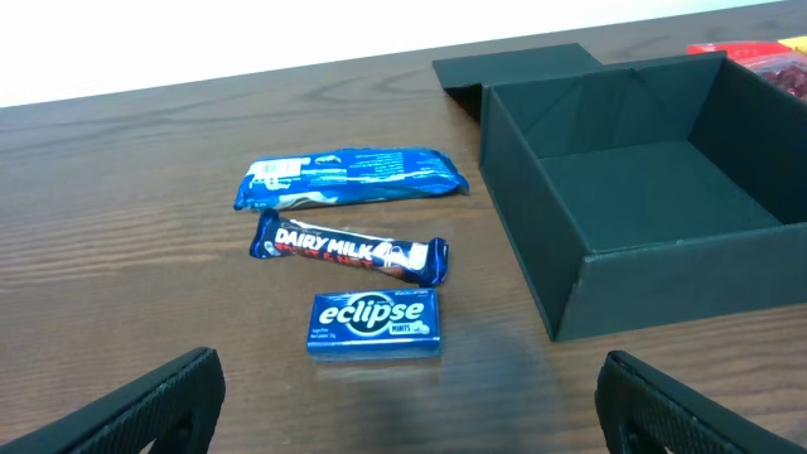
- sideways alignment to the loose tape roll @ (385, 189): not in frame
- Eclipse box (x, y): (376, 324)
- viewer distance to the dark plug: not visible
